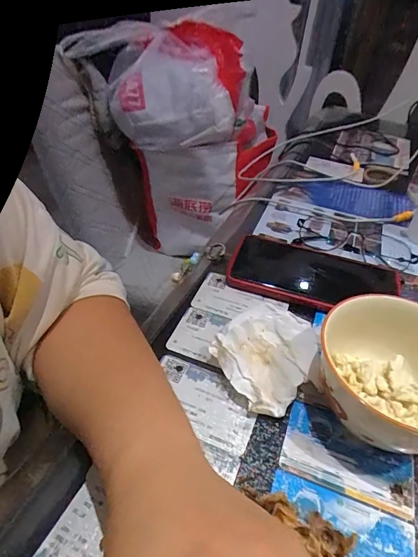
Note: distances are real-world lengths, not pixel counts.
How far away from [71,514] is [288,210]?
413mm

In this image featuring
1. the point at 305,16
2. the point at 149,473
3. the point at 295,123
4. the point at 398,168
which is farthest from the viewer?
the point at 295,123

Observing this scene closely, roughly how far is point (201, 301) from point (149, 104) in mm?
471

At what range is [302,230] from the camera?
475 mm

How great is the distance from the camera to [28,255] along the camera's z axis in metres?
0.256

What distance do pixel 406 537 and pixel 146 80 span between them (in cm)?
72.4

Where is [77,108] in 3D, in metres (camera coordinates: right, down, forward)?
(-0.251, -0.325, 0.755)

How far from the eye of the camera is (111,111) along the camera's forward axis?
0.724 metres

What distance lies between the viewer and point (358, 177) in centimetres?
62.1

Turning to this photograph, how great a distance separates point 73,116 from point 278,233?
1.670 feet

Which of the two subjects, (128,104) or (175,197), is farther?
(175,197)

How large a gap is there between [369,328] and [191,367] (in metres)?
0.148

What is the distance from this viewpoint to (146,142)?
0.730 metres

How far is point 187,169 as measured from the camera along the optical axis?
739mm

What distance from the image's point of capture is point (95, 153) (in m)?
0.802

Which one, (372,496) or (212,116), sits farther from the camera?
(212,116)

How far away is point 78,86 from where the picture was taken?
28.84 inches

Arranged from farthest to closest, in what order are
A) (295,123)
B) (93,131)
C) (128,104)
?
(295,123) > (93,131) > (128,104)

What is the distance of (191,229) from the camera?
33.09 inches

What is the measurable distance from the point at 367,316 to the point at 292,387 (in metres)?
0.084

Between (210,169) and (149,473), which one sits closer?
(149,473)

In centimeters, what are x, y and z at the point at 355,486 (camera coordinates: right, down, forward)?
(9.7, 13.7, 26.0)

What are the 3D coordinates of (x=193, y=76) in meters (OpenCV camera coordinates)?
(-0.028, -0.353, 0.692)
